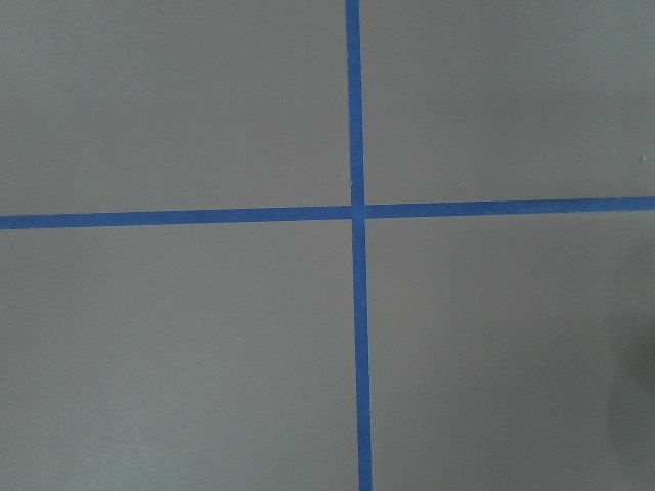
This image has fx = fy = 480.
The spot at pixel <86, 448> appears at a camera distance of 35.7 centimetres.
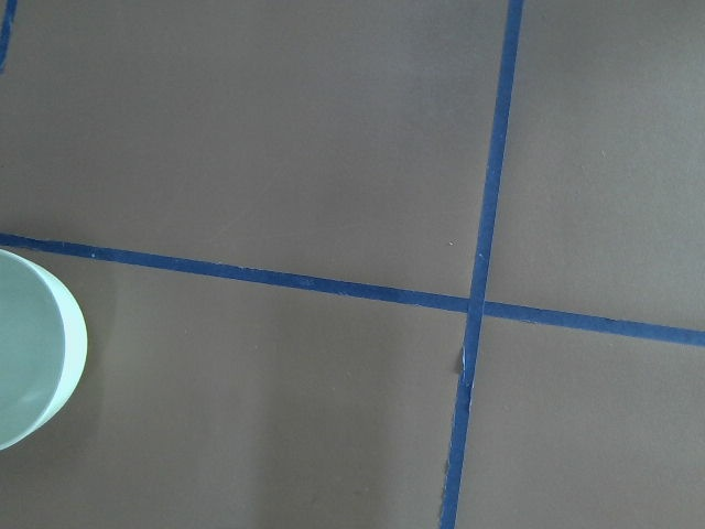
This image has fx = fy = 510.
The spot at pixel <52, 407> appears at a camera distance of 33.2 centimetres.
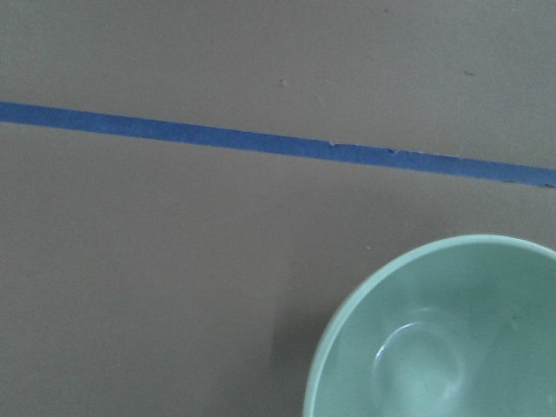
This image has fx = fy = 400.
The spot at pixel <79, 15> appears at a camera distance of 20.4 centimetres.
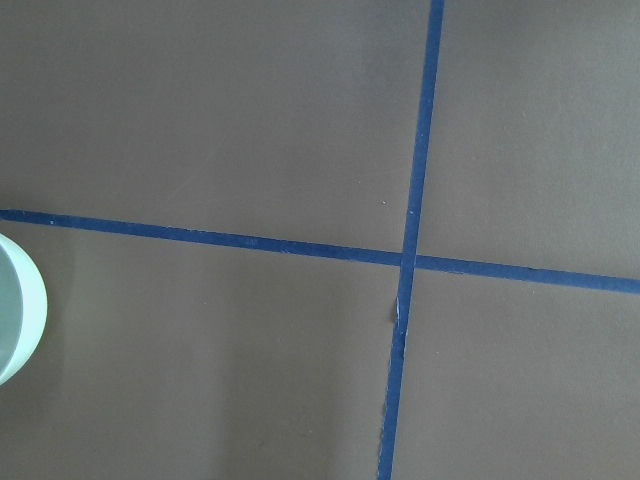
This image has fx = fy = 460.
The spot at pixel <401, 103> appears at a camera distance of 35.2 centimetres.
